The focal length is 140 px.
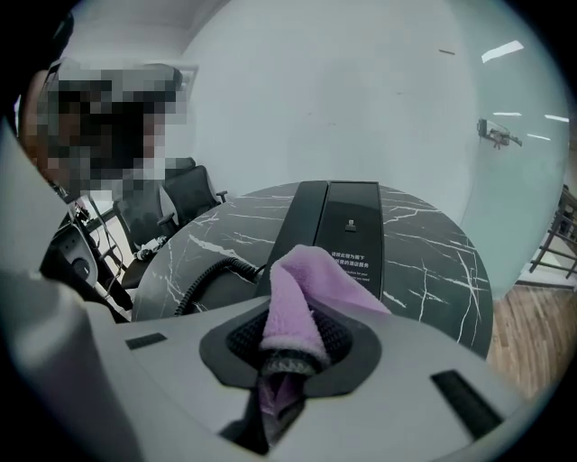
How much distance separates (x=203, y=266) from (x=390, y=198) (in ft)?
1.734

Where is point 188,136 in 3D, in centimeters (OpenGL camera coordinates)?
(-128.3, 115.6, -124.1)

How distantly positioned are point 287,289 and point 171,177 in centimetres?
179.2

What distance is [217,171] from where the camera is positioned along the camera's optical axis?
129.5 cm

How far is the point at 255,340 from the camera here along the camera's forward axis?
0.070 metres

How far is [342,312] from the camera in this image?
7.3 centimetres

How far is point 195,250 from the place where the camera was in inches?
10.87

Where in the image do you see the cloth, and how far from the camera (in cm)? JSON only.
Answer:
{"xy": [302, 283], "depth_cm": 10.2}

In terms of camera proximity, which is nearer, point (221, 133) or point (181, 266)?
point (181, 266)

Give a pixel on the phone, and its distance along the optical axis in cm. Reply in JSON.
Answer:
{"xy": [352, 229], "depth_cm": 14.5}

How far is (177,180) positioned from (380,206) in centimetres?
178.6

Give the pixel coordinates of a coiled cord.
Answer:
(208,276)

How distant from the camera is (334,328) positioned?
0.214ft

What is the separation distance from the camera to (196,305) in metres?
0.154

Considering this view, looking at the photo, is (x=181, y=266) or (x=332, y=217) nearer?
(x=332, y=217)

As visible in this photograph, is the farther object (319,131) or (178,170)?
(178,170)

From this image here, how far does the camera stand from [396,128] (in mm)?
461

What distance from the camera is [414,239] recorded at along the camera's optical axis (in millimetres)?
203

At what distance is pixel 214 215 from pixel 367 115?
835 millimetres

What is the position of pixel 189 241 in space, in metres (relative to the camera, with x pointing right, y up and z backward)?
(-0.280, -0.031, -0.318)
